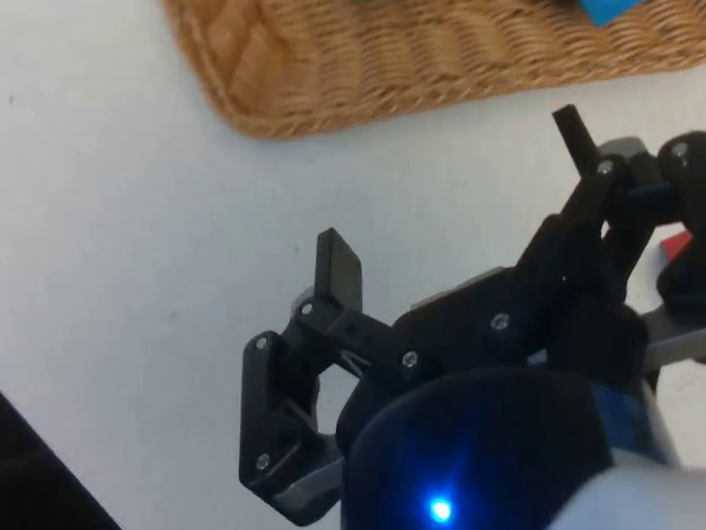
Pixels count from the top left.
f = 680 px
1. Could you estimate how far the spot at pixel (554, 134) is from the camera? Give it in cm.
approximately 42.9 cm
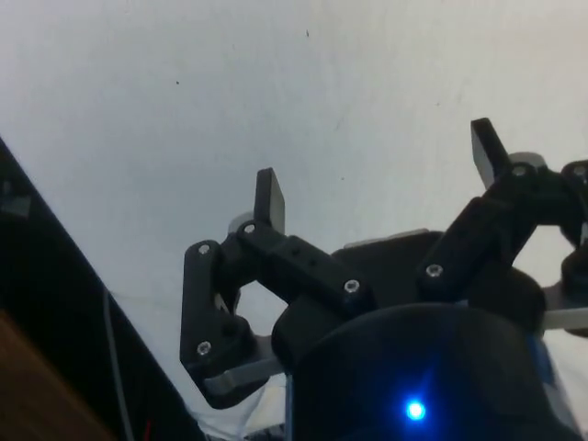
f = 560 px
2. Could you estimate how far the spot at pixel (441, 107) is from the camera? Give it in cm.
approximately 46.3 cm
